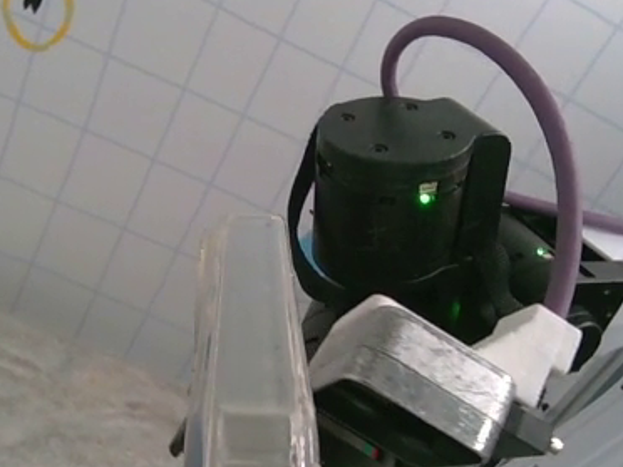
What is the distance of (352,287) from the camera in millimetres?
260

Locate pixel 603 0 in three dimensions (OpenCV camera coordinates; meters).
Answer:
(0.272, -0.217, 0.667)

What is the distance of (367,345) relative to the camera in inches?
6.84

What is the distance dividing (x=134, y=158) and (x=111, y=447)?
295 mm

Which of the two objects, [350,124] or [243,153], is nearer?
[350,124]

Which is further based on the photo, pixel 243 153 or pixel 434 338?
pixel 243 153

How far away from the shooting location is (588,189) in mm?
744

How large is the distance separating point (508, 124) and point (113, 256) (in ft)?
1.452

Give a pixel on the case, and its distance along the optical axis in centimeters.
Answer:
[248, 446], 6.2 centimeters

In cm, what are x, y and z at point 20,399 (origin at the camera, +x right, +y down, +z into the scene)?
(-26.6, 15.2, 56.7)

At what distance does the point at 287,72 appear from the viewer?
2.173 ft

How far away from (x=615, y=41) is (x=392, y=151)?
53.8 cm

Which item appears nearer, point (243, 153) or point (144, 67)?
point (144, 67)

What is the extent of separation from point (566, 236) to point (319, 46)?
0.451 metres

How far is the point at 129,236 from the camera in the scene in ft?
2.338

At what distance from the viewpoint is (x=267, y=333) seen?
0.244ft

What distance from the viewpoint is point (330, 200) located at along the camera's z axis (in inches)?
9.75

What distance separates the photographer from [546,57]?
683 millimetres
